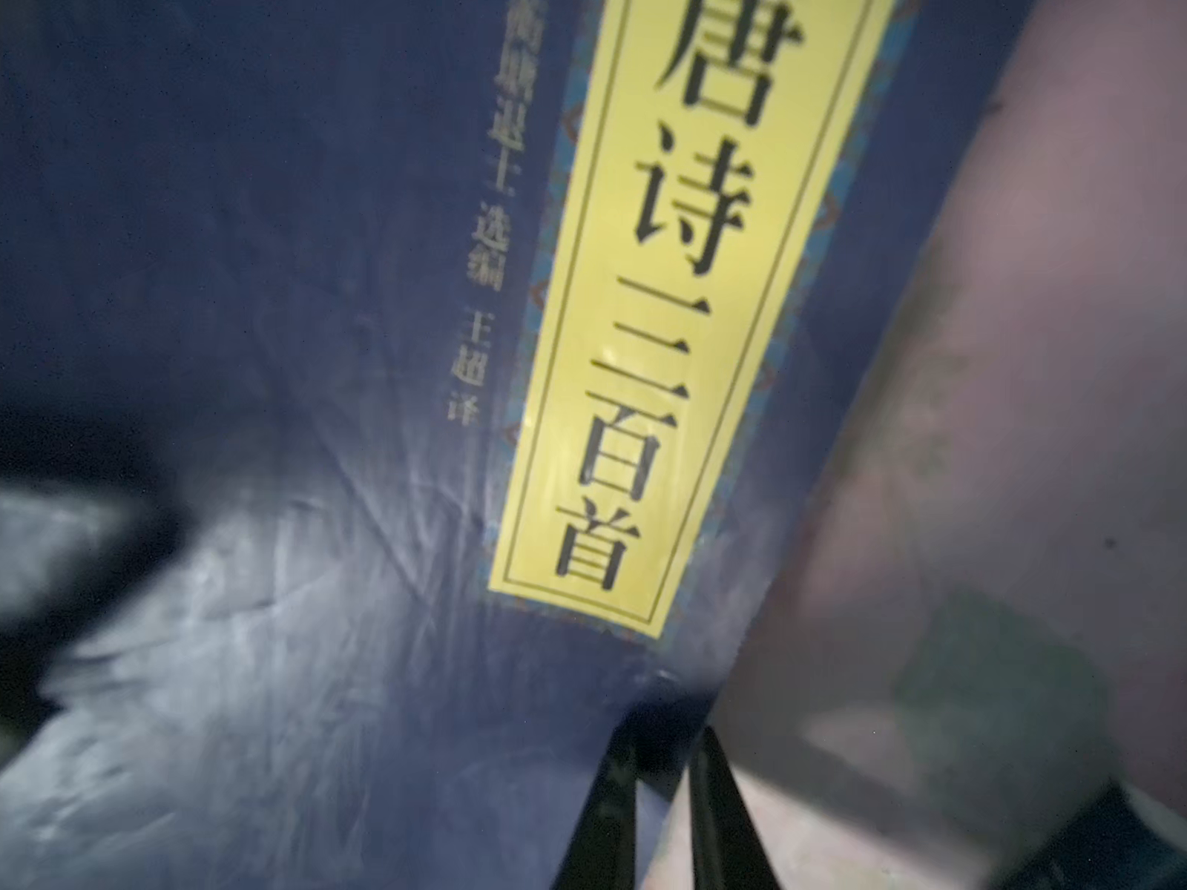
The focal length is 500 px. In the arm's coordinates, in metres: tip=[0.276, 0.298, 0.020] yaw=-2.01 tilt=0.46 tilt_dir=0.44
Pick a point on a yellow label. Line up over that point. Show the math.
Yellow label: pixel (725, 84)
Where the gripper would land: (646, 737)
Error right in the picture ≈ 0.016 m
Error up in the picture ≈ 0.093 m
Picture right, in the arm's axes = (cos(yaw), sin(yaw)) = (cos(-2.01), sin(-2.01)) = (-0.425, -0.905)
Picture up, in the arm's axes = (-sin(yaw), cos(yaw)) = (0.905, -0.425)
Move = error right · picture right + error up · picture up = 0.016 · (-0.425, -0.905) + 0.093 · (0.905, -0.425) = (0.077, -0.054) m
New position = tip + move = (0.276, 0.298) + (0.077, -0.054) = (0.353, 0.244) m
Length of the move = √(0.077² + (-0.054)²) = 0.094 m
Lined up to begin with (within 0.02 m)? 0.094 ≥ 0.02, so no
